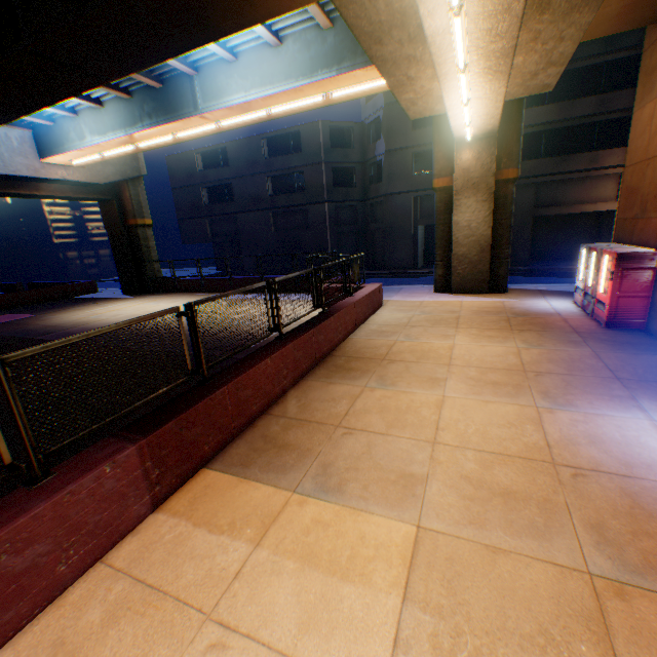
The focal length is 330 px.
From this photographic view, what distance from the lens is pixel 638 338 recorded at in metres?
8.12

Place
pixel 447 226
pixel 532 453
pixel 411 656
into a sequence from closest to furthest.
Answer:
1. pixel 411 656
2. pixel 532 453
3. pixel 447 226

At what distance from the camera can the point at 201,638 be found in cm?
267

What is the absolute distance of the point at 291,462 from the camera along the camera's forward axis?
15.3ft

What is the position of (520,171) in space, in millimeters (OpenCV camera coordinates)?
(12653, -10291, 21594)

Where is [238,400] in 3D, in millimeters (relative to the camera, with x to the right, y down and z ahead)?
(-1467, 1182, 5363)

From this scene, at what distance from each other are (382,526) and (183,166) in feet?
120

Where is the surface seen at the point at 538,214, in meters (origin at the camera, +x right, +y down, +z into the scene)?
(14.12, -7.70, 22.09)

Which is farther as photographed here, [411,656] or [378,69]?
[378,69]

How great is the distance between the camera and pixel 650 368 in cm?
656

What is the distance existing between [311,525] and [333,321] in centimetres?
575

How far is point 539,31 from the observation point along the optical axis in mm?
6938

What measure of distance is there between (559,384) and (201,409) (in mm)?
6360

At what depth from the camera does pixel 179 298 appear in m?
19.9

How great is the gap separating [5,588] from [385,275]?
24463 mm

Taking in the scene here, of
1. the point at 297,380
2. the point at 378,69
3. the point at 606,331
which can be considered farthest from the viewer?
the point at 606,331

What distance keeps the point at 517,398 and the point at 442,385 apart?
4.25 ft

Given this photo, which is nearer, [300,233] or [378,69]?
[378,69]

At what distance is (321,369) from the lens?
25.6 ft

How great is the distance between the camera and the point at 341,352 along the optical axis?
8750mm

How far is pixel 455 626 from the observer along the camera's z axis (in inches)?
103

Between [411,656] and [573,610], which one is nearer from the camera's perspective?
[411,656]

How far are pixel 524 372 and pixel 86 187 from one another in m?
24.4
